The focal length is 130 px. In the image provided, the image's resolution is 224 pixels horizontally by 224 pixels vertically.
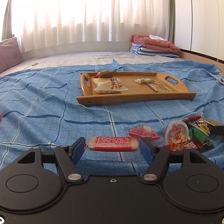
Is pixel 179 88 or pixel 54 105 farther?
pixel 179 88

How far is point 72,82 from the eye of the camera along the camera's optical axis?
1.543 ft

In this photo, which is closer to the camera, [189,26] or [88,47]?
[189,26]

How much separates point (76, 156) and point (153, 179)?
0.220 ft

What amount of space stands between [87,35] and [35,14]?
80.6 centimetres

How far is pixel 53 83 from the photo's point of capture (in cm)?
45.6

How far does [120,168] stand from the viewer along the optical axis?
15.8 centimetres

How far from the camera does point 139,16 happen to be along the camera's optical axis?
139.8 cm

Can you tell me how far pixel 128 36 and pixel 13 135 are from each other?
176.8 cm

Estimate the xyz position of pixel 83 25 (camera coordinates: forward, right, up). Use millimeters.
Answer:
(1327, -356, 1085)

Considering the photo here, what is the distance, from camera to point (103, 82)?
0.353 m

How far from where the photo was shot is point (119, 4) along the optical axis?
1.241m

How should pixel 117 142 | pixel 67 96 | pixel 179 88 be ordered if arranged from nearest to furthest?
pixel 117 142 → pixel 67 96 → pixel 179 88

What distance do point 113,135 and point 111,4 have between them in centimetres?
171.0

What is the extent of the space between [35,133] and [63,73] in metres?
0.424

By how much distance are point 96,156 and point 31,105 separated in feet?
0.794

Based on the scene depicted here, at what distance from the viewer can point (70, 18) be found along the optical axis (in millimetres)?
1238

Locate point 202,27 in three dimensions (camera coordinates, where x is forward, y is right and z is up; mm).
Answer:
(885, 958, 884)

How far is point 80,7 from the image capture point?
1.181 meters

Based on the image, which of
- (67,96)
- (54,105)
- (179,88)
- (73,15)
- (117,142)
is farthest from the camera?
(73,15)

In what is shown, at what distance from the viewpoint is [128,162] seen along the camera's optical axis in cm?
17.1

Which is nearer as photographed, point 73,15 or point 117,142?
point 117,142

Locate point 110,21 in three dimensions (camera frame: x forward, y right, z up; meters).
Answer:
(1.351, -0.028, 1.147)
